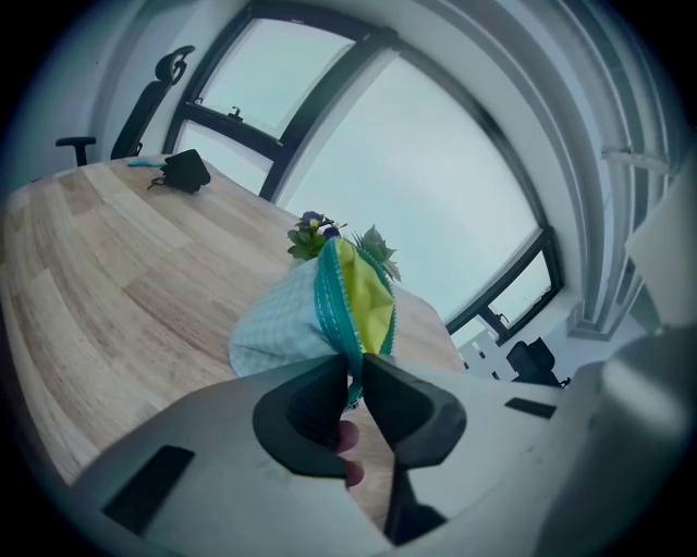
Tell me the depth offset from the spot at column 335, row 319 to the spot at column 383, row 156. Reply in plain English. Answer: 65.3 centimeters farther.
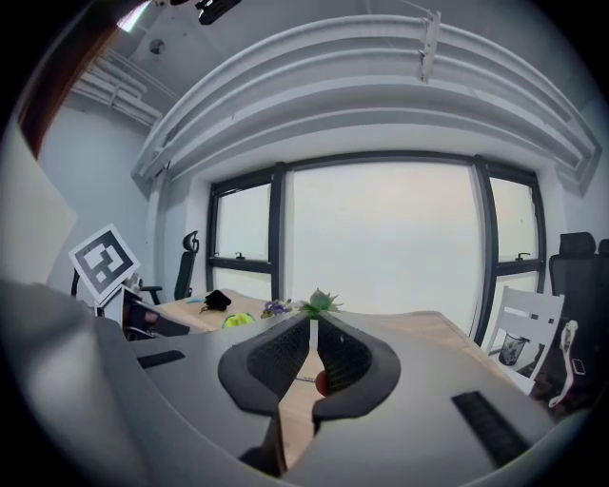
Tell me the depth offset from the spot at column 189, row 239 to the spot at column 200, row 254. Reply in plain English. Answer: 36.1 centimeters farther.
